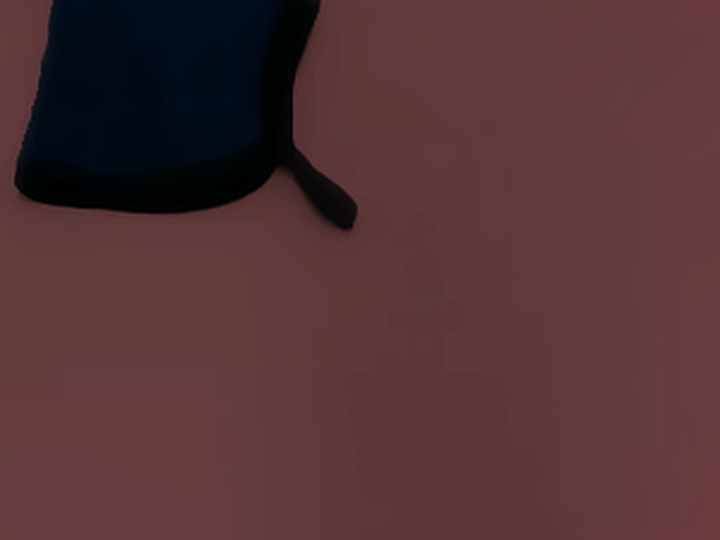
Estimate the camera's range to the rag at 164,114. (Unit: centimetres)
57.4 cm or so.
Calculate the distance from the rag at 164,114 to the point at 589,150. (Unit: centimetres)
~16.7 cm
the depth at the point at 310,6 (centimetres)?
About 61.7 cm from the camera.
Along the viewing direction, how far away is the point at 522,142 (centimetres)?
Around 58.6 cm.
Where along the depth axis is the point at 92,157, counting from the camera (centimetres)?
The depth is 56.2 cm.
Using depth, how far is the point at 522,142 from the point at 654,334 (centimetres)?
I get 9.5 cm.
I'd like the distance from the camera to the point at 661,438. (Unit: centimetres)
Around 52.2 cm.
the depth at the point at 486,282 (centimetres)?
It's 55.2 cm away.
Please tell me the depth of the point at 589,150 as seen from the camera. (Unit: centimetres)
I'd estimate 58.6 cm.
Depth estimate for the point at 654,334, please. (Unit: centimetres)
Roughly 54.4 cm from the viewpoint.
